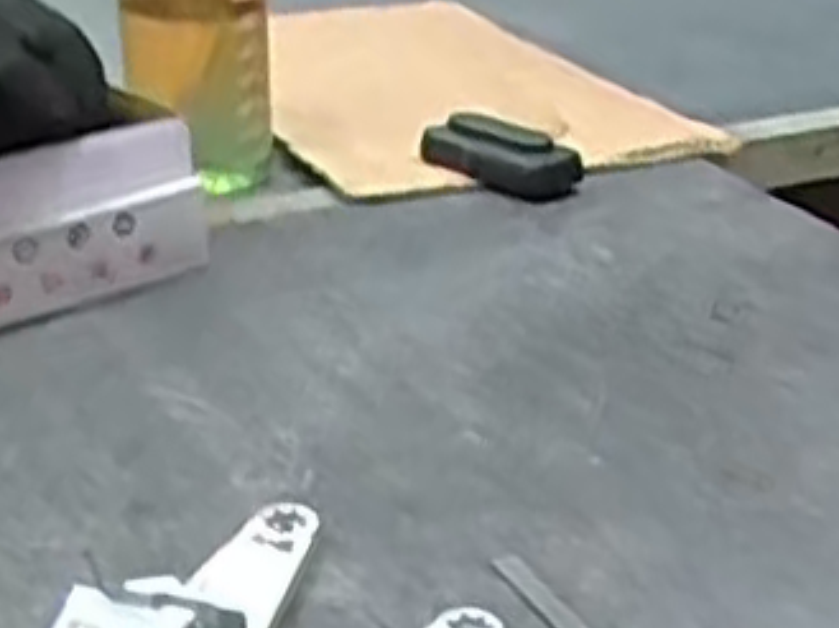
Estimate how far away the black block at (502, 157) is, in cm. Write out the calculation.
Edge pixels: (424, 129), (581, 181)
True span ≈ 10.4 cm
Apparent span = √((581 - 424)² + (181 - 129)²) = 165 px
Focal length ≈ 1520 px
Distance from the camera = focal length × true span / apparent span = 1520 × 10.4 / 165 = 95.8 cm
